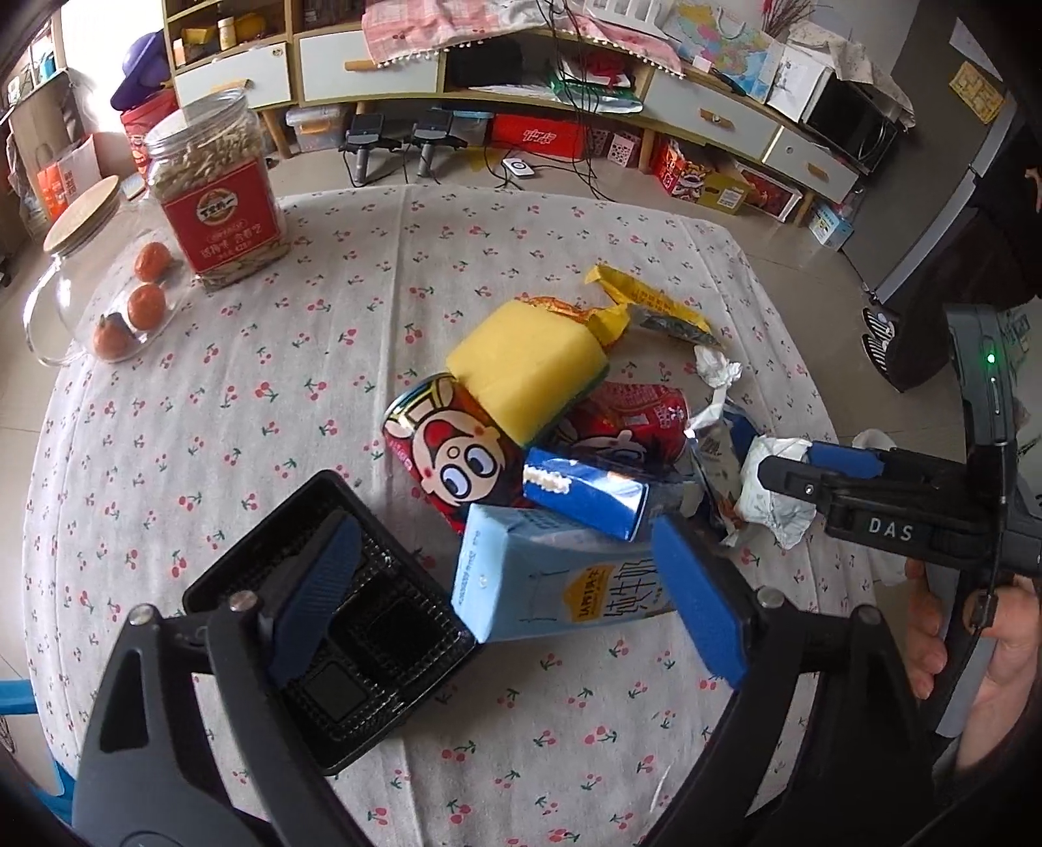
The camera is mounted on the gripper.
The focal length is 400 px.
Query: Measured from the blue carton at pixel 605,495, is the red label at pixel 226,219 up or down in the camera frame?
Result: up
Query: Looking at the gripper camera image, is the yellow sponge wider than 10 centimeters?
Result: no
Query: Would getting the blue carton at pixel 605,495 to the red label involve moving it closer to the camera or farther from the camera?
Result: farther
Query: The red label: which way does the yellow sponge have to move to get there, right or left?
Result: left
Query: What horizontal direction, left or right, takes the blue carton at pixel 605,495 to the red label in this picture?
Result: left
